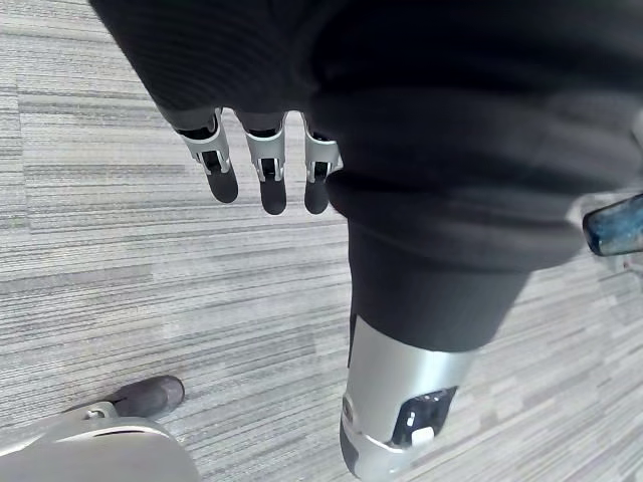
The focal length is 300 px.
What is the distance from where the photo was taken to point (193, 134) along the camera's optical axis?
0.122 meters

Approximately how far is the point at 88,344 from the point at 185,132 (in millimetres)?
513

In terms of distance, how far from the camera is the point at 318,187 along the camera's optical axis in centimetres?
17.3

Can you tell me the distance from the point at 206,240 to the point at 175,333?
17.2cm

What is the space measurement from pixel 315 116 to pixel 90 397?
596 mm

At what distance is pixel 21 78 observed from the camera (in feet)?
1.599

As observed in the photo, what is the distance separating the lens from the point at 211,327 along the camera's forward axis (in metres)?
0.547

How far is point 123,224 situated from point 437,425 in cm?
57.9

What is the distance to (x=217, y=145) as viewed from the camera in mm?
143

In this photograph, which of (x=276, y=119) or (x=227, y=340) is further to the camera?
(x=227, y=340)

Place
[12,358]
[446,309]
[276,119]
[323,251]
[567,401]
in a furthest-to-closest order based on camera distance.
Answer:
1. [567,401]
2. [323,251]
3. [12,358]
4. [276,119]
5. [446,309]

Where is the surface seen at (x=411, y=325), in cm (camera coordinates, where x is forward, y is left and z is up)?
(7.1, -1.9, -1.8)

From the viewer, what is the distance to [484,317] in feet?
0.226

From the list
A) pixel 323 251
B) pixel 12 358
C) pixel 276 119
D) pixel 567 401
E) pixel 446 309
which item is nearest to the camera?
pixel 446 309

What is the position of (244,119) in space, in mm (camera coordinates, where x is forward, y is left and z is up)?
(108, 30, 47)

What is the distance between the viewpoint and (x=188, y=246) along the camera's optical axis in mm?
553

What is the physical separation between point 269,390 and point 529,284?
85.1 cm

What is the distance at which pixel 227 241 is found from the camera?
1.909 ft

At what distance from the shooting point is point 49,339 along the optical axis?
455mm

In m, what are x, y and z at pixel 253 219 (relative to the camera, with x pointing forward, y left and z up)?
(0.611, 0.153, 0.063)

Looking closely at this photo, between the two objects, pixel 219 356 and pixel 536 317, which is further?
pixel 536 317

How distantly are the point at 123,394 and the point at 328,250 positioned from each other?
17.23 inches

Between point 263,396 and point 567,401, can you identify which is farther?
point 567,401
